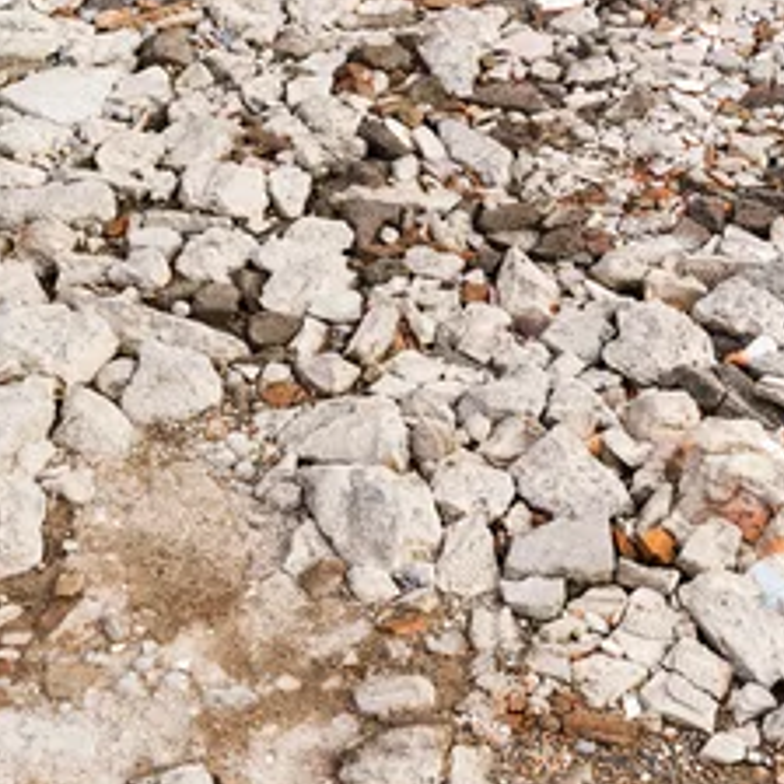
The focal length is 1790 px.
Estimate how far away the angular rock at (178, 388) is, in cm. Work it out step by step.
Edges: (121, 393), (224, 393)
Physical size ≈ 26.0 cm
Size in the image = 224 − 121 = 103 px
Depth = focal length × physical size ÷ size in the image = 1790 × 26.0 ÷ 103 = 451.8 cm
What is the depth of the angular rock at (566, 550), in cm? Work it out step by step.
Edges: (506, 550), (616, 552)
Physical size ≈ 24.3 cm
Size in the image = √((616 − 506)² + (552 − 550)²) = 110 px
Depth = focal length × physical size ÷ size in the image = 1790 × 24.3 ÷ 110 = 395.4 cm
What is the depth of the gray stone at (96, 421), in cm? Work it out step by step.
Edges: (62, 402), (136, 444)
Physical size ≈ 21.0 cm
Size in the image = √((136 − 62)² + (444 − 402)²) = 85 px
Depth = focal length × physical size ÷ size in the image = 1790 × 21.0 ÷ 85 = 442.2 cm
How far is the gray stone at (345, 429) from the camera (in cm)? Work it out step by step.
Edges: (283, 433), (408, 438)
Physical size ≈ 30.2 cm
Size in the image = √((408 − 283)² + (438 − 433)²) = 125 px
Depth = focal length × physical size ÷ size in the image = 1790 × 30.2 ÷ 125 = 432.5 cm
